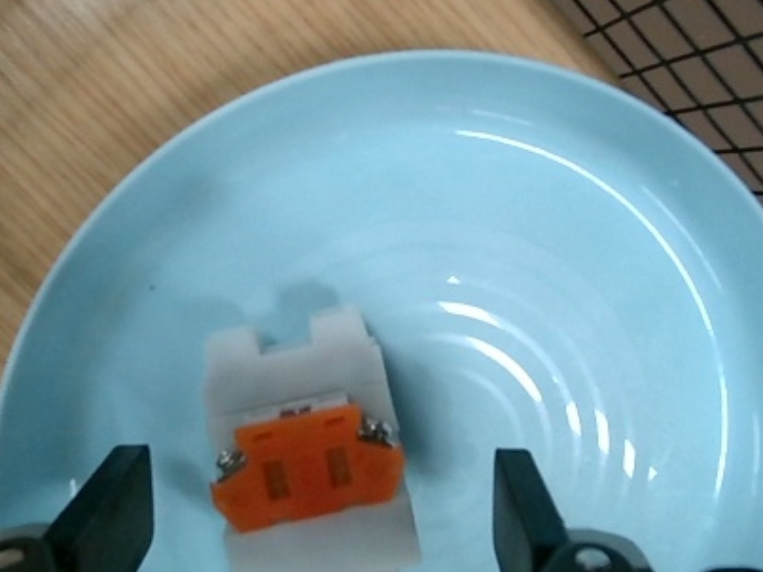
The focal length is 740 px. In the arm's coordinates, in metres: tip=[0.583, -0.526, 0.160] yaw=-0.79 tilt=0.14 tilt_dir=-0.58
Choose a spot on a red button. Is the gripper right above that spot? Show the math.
Red button: at (311, 482)
Where the gripper would land: (321, 501)
Offset right in the picture: about -0.004 m
Offset up in the picture: about 0.016 m
Picture right, in the arm's axes = (cos(yaw), sin(yaw)) = (cos(-0.79), sin(-0.79)) = (0.704, -0.710)
Picture up, in the arm's axes = (-sin(yaw), cos(yaw)) = (0.710, 0.704)
Move = offset right * picture right + offset up * picture up = -0.004 * (0.704, -0.710) + 0.016 * (0.710, 0.704) = (0.009, 0.014) m
New position = tip + move = (0.583, -0.526) + (0.009, 0.014) = (0.592, -0.512) m
Distance to move = sqrt(0.009^2 + 0.014^2) = 0.017 m
Lined up (within 0.02 m)? 0.017 < 0.02, so yes
